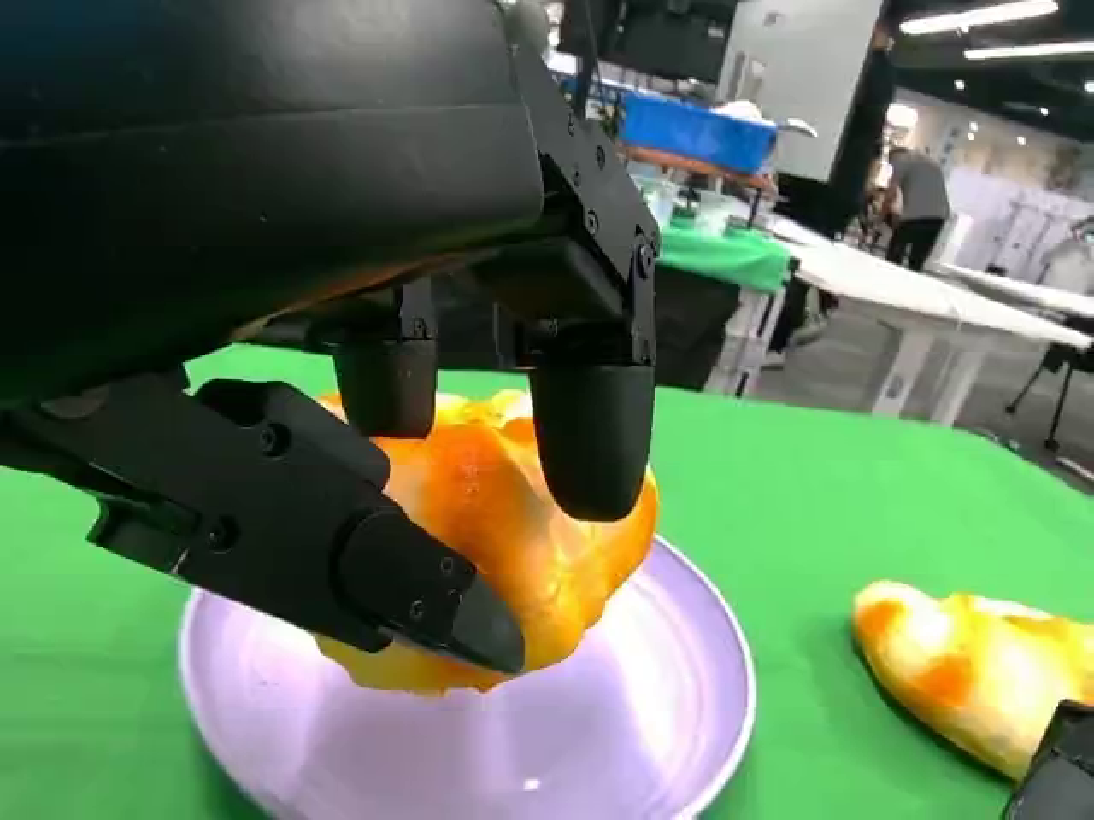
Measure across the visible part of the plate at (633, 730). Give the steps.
Physical span ≈ 17.3 cm
Edge pixels: (200, 731), (752, 668)
Apparent span = √((752 - 200)² + (731 - 668)²) = 556 px
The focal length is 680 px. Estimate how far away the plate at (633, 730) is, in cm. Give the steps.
Depth = focal length × physical span / apparent span = 680 × 17.3 / 556 = 21.2 cm
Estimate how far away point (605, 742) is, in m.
0.224
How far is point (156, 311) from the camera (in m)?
0.059
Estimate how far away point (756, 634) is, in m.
0.297
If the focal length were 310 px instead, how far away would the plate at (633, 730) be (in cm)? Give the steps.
Depth = focal length × physical span / apparent span = 310 × 17.3 / 556 = 9.6 cm
